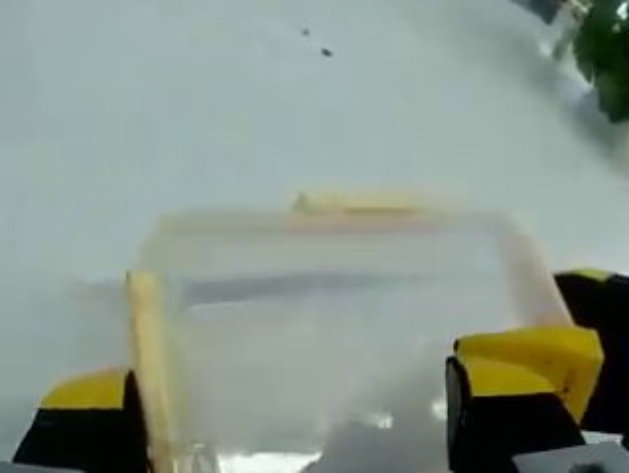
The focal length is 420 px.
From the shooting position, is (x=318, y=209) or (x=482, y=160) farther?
(x=482, y=160)

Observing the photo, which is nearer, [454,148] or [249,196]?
[249,196]

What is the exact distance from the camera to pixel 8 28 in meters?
0.227

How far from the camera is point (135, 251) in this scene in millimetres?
189

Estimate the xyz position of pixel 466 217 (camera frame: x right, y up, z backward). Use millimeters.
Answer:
(113, 12, -297)

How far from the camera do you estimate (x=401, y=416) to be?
7.39 inches

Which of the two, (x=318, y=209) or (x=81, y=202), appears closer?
(x=81, y=202)

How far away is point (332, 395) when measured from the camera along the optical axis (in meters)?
0.183

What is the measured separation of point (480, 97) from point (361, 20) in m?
0.168

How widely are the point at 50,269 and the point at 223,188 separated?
10.6cm

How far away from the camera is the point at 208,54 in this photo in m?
0.295

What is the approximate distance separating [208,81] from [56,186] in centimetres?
13.8

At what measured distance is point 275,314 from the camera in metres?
0.195

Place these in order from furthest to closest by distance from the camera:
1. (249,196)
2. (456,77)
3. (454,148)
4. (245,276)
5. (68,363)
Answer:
(456,77)
(454,148)
(249,196)
(245,276)
(68,363)

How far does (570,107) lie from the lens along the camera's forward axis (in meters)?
0.606

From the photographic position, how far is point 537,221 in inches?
13.53

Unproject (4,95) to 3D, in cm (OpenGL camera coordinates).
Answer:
(-19.5, 8.1, -19.9)

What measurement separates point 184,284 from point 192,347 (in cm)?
3.1

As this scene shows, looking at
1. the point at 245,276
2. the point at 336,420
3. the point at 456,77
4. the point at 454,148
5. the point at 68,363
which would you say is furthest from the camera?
the point at 456,77

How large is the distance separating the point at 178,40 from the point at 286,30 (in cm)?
11.5

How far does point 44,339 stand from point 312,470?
126mm

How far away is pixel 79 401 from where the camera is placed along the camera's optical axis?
88 mm

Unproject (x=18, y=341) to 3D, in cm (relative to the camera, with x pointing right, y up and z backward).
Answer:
(-12.4, -5.0, -14.2)
